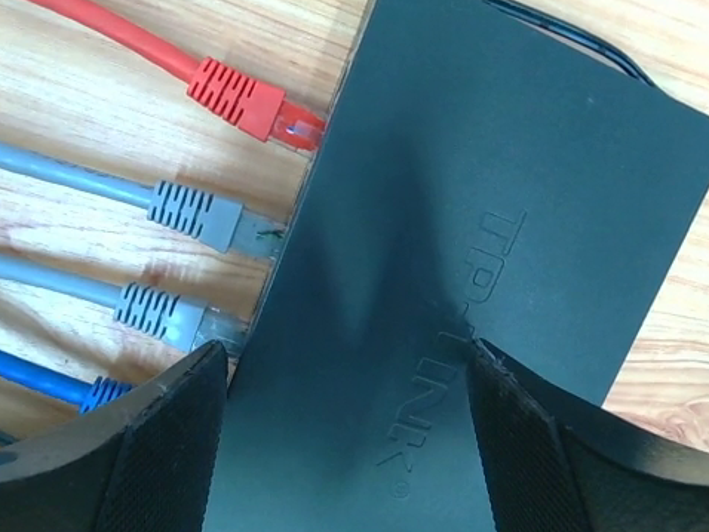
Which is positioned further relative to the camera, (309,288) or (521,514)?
(309,288)

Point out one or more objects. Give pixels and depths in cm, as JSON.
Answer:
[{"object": "switch", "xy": [491, 147], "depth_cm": 13.8}]

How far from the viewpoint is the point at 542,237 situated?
14.5 centimetres

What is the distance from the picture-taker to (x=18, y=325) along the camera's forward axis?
0.514 ft

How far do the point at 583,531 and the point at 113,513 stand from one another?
6.4cm

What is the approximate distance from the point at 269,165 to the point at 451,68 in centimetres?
5.5

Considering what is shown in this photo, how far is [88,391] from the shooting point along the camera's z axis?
0.509 ft

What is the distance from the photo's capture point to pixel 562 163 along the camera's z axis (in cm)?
14.2

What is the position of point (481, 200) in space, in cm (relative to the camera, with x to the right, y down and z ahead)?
(3.1, -1.6, 14.1)

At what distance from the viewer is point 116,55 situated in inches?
5.77

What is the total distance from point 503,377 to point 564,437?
33 mm

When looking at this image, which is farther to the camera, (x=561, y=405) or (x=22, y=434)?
(x=22, y=434)

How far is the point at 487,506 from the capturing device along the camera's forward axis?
160 mm

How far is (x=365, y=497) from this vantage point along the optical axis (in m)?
0.154

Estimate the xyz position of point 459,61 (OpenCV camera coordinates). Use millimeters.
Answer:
(24, -47, 134)

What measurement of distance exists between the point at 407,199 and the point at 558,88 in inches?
1.78

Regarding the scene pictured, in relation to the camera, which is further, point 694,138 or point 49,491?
point 694,138

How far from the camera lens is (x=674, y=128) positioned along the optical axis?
0.145 metres
